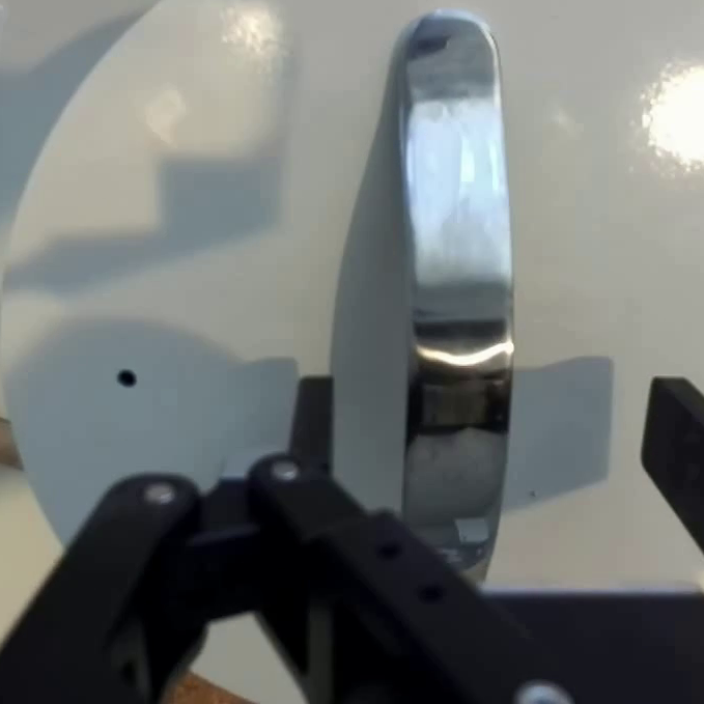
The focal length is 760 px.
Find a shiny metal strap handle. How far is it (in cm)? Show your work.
Location: (451, 127)
Edge pixels: (411, 293), (511, 293)
Span in the image = 511 - 411 = 100 px
Actual span ~ 1.9 cm
Depth = focal length * actual span / span in the image = 760 * 1.9 / 100 = 14.4 cm
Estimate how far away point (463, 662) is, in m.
0.074
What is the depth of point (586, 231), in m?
0.173
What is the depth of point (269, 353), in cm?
17.9
